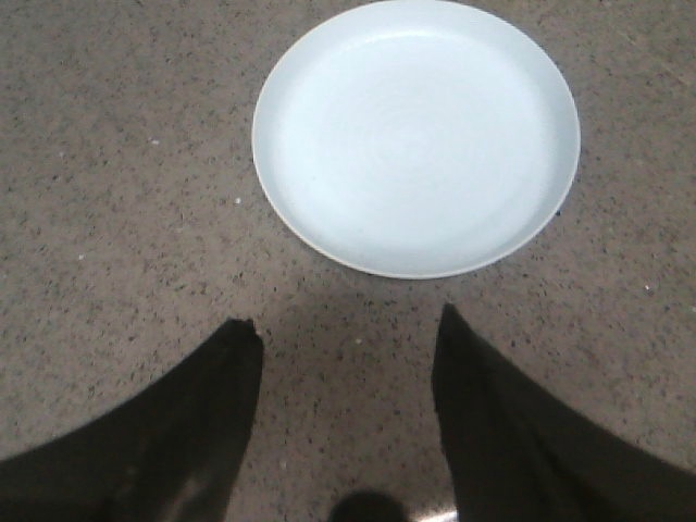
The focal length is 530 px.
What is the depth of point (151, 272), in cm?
30.2
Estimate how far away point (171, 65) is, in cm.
35.3
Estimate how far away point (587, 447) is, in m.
0.073
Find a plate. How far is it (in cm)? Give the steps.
Pixel: (417, 131)
Opposite edges: (252, 139), (579, 139)
Size in pixels = 579 - 252 = 327 px
Physical size ~ 18.2 cm
Distance = focal length * physical size / size in pixels = 530 * 18.2 / 327 = 29.5 cm
